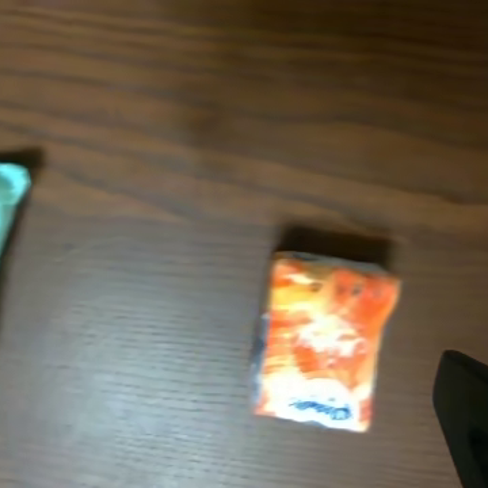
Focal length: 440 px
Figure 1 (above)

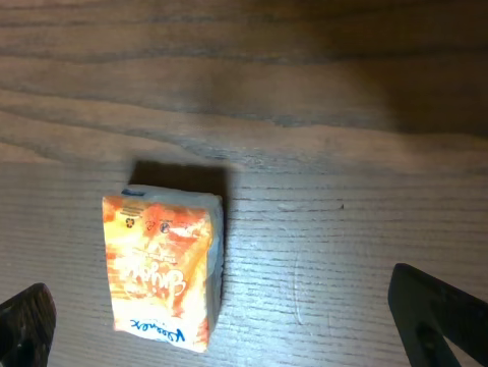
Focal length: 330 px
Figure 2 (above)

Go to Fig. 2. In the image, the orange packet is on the left.
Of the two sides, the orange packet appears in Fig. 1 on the right.
